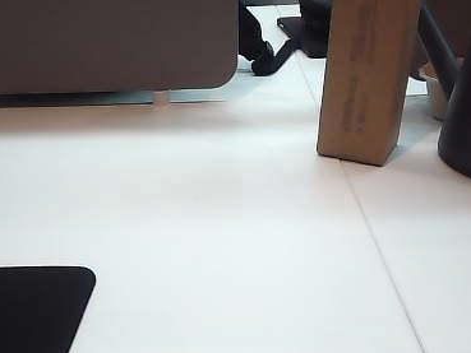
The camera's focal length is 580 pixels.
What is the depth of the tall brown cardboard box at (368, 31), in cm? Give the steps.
True span ≈ 7.3 cm
Endpoints: (331, 27), (415, 37)
Span in the image = √((415 − 331)² + (37 − 27)²) = 85 px
Depth = focal length × true span / span in the image = 580 × 7.3 / 85 = 49.8 cm
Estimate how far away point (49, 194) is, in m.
0.541
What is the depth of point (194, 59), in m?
0.725
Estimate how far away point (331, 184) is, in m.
0.536
